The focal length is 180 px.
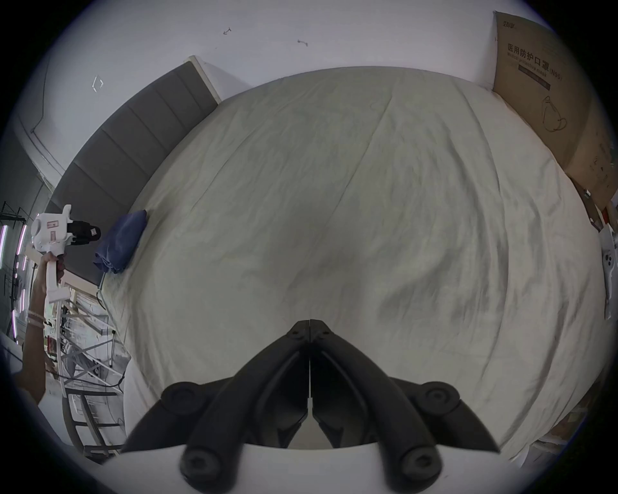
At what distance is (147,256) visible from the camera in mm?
286

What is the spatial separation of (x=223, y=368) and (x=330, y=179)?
0.883ft

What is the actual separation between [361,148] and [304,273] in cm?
20.8

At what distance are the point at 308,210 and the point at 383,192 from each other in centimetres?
9.6

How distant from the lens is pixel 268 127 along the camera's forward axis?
357 mm

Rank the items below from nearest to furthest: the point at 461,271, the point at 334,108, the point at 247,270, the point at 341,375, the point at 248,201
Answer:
the point at 341,375 < the point at 461,271 < the point at 247,270 < the point at 248,201 < the point at 334,108

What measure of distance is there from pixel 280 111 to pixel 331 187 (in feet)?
1.136

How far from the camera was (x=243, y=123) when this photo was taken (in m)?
0.418

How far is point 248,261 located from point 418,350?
0.670 ft

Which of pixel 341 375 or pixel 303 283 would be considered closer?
pixel 341 375

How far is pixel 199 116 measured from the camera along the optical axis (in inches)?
26.95

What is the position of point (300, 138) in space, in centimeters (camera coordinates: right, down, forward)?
(-1.6, -20.1, 29.9)

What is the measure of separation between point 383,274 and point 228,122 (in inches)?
25.10

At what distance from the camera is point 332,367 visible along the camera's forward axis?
6.7 cm

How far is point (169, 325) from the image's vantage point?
0.202m

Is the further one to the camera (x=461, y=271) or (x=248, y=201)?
(x=248, y=201)

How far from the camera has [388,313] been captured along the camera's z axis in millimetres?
149

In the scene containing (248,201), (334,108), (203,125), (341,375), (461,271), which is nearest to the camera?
(341,375)

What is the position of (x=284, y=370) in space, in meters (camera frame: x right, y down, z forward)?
(-0.010, 0.050, 0.063)

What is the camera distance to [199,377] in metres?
0.160

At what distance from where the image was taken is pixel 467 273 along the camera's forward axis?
5.49 inches

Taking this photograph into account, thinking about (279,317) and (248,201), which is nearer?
(279,317)

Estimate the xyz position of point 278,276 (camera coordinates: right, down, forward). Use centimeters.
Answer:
(-3.2, 3.1, 19.3)
